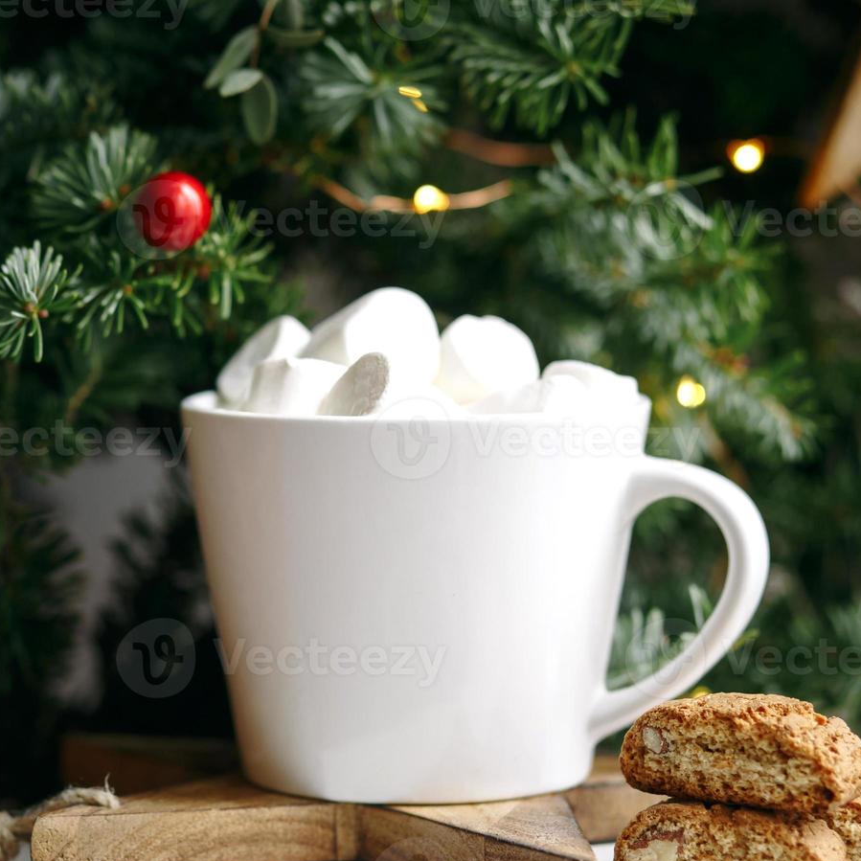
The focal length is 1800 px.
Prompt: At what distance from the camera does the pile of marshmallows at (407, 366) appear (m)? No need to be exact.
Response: Estimated at 0.41 m.

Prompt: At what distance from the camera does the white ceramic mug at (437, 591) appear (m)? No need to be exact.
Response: Estimated at 0.40 m.

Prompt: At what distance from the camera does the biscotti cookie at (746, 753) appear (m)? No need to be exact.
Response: Estimated at 0.37 m.

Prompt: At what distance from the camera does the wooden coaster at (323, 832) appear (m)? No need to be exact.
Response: Estimated at 0.41 m.

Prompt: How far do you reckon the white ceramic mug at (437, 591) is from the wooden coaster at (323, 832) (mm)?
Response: Around 63 mm, point to point.

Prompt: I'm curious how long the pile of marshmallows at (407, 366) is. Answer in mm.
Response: Estimated 93 mm.

